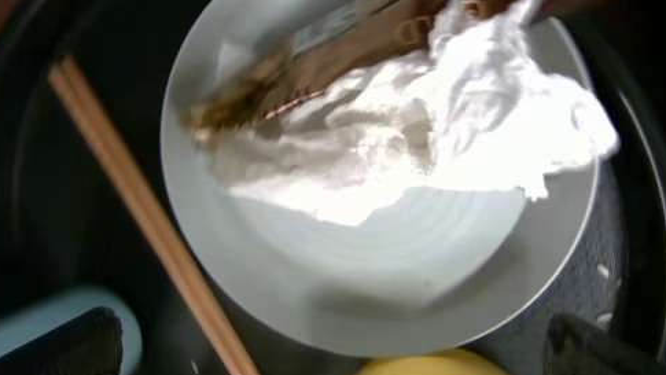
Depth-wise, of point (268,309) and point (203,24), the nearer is point (203,24).
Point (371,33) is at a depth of 6.3 inches.
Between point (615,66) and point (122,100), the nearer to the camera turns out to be point (615,66).
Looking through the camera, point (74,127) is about 9.4 inches away.
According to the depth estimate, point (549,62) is 6.8 inches from the camera.
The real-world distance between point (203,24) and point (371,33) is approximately 3.0 inches.
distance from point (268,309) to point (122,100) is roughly 5.2 inches
